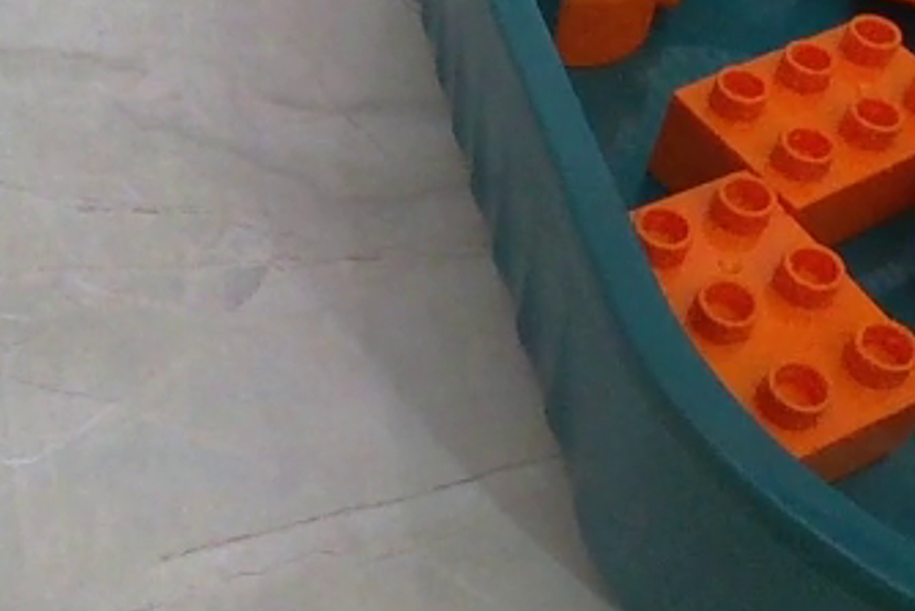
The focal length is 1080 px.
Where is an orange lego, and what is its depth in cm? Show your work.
Location: (836, 379)
Edge pixels: (664, 200), (898, 443)
Size in pixels = √((898 - 664)² + (443 - 200)²) = 337 px
Real size ≈ 5.0 cm
Distance = focal length × real size / size in pixels = 1080 × 5.0 / 337 = 16.0 cm
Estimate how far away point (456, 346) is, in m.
0.180
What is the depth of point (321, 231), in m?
0.194
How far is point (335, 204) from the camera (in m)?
0.198
